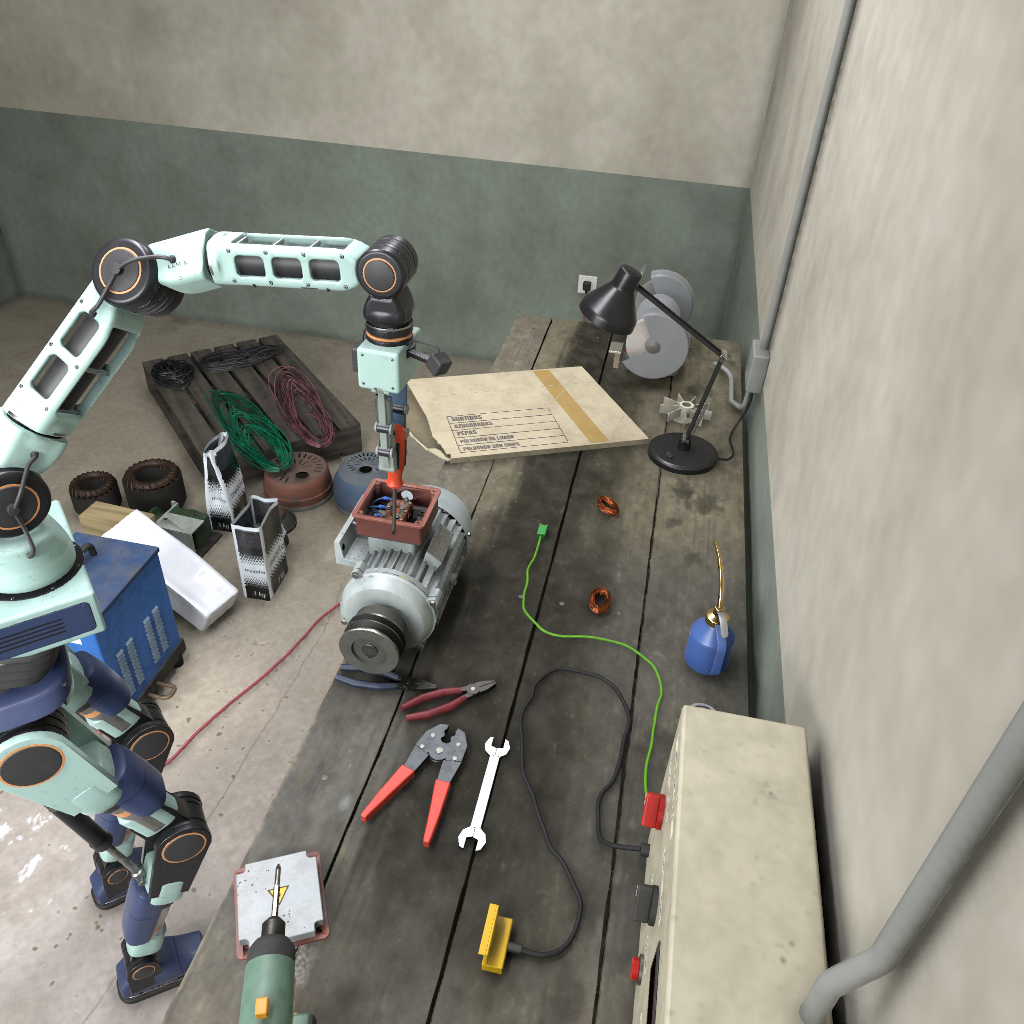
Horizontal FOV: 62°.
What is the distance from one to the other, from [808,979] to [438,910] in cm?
51.5

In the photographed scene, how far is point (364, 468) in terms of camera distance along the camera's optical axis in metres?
3.260

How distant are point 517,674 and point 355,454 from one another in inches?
72.48

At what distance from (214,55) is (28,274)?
1.668 m

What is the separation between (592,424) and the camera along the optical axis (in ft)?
6.987

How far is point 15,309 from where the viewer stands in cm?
435.9

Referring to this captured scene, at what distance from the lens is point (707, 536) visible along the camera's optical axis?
5.941 ft

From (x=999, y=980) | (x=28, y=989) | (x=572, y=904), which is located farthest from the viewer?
(x=28, y=989)

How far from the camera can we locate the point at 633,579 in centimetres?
168.7

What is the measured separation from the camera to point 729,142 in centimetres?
337.4

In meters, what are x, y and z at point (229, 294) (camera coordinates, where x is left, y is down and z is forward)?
(1.418, -1.092, 4.244)

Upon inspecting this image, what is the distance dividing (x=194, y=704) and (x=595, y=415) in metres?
1.378

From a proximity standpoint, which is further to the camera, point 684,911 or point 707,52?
point 707,52

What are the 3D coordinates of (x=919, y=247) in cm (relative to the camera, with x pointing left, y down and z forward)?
(-46.2, -30.0, 95.9)

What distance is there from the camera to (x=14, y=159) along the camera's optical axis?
4054 millimetres

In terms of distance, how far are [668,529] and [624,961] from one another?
3.062ft

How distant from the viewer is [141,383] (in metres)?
3.814

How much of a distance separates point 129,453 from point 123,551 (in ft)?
4.151

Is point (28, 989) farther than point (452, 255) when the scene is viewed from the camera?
No

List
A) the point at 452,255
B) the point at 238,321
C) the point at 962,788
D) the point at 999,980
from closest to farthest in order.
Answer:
1. the point at 999,980
2. the point at 962,788
3. the point at 452,255
4. the point at 238,321

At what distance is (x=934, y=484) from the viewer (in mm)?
787

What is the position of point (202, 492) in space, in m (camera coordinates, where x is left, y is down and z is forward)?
(1.165, -0.073, 3.181)

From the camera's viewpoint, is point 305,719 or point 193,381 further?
point 193,381
